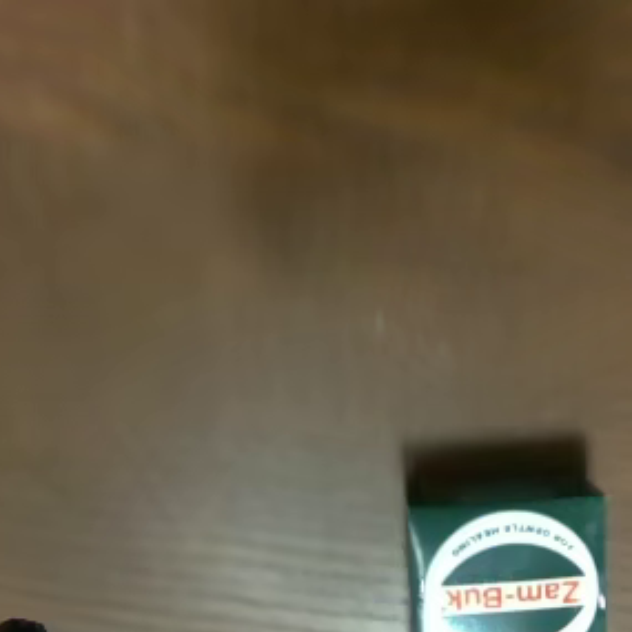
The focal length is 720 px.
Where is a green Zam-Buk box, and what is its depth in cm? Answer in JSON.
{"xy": [508, 555], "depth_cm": 22.5}
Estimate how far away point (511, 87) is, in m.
0.225
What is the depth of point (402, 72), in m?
0.223
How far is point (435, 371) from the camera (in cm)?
24.0
